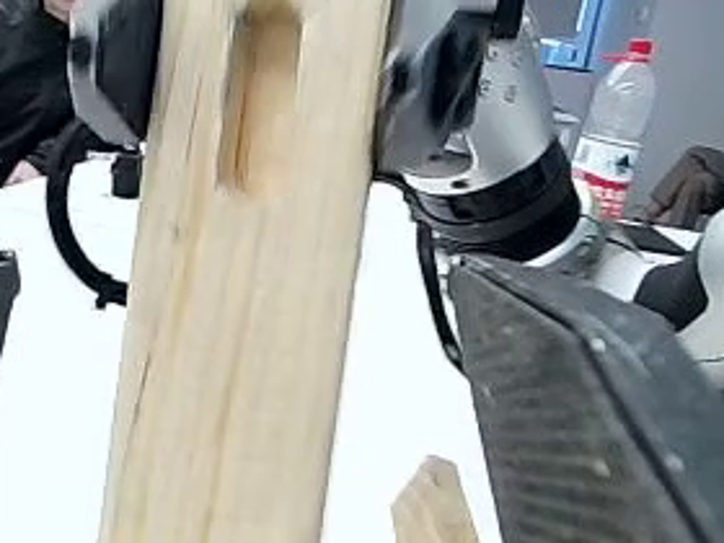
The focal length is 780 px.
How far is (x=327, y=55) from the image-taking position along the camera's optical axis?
0.378 feet

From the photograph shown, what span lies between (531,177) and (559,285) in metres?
0.26

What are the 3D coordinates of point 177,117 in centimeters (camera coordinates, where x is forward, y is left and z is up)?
(11.4, 2.8, 2.3)

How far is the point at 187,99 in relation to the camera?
4.50 inches

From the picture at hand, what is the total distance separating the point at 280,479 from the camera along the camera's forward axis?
11.8 centimetres

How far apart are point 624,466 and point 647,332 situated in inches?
0.61

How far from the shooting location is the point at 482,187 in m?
0.34

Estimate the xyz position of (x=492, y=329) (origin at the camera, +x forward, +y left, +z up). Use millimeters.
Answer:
(90, -14, -6)

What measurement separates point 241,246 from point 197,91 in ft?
0.08

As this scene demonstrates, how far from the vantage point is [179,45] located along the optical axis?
11.5 cm

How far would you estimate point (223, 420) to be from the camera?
115 millimetres

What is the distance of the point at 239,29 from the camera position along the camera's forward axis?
0.386 ft

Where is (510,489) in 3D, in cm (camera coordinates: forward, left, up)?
(8.6, -1.5, -2.3)

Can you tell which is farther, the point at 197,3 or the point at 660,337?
the point at 197,3

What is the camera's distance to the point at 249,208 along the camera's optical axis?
115 mm

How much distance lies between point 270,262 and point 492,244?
25.2 centimetres

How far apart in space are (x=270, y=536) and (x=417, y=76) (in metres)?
0.07

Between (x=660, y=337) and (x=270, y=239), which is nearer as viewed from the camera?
(x=660, y=337)

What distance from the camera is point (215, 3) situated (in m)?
0.12
